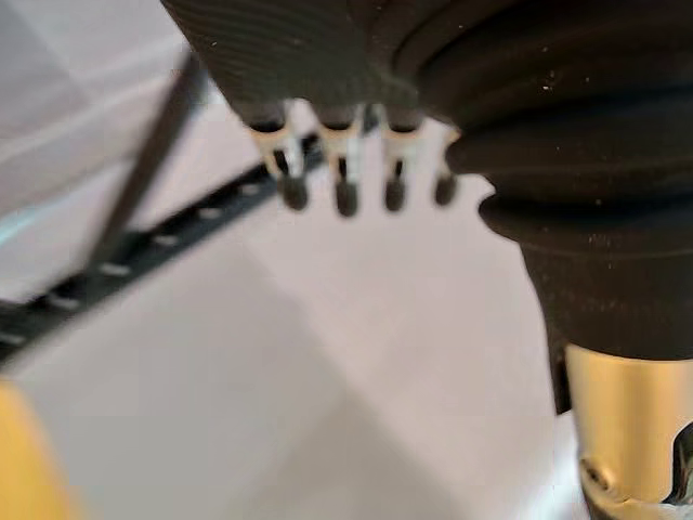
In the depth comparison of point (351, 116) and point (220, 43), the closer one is point (220, 43).
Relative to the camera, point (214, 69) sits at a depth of 9.0 cm.
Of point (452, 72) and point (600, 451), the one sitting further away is point (600, 451).
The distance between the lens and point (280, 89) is 9.5 cm.
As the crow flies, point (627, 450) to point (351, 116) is 13.4 cm.
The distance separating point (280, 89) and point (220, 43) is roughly 1.9 cm.
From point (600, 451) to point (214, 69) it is 16.6 cm.
